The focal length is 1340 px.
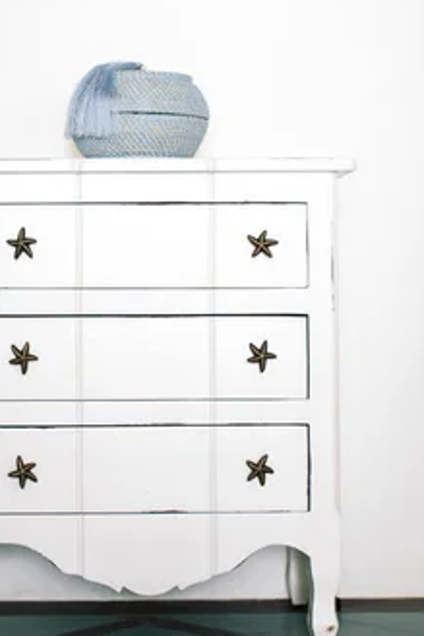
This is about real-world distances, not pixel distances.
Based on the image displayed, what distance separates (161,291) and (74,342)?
0.19 meters

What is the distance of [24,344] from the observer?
2601 mm

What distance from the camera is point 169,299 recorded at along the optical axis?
2.60m

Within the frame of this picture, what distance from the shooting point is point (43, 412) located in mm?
2605

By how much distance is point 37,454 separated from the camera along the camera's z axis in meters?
2.60

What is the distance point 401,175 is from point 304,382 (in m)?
0.72

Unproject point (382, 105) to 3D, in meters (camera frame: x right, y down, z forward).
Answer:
(0.40, -0.49, 3.10)

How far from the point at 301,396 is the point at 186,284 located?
309 mm

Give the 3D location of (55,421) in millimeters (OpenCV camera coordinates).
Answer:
(-303, 200, 2605)

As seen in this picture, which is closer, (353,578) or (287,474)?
(287,474)

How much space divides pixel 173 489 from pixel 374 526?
70 centimetres

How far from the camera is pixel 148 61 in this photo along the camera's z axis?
308cm

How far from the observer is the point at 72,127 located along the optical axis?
2.72 m

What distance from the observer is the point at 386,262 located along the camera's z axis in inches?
123

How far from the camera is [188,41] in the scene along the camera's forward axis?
3.08 metres

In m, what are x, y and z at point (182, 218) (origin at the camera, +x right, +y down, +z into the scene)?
(-0.06, -0.19, 2.60)

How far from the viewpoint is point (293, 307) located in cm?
261

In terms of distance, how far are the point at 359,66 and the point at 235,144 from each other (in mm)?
340

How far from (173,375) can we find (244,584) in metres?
0.72

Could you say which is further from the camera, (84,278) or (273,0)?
(273,0)
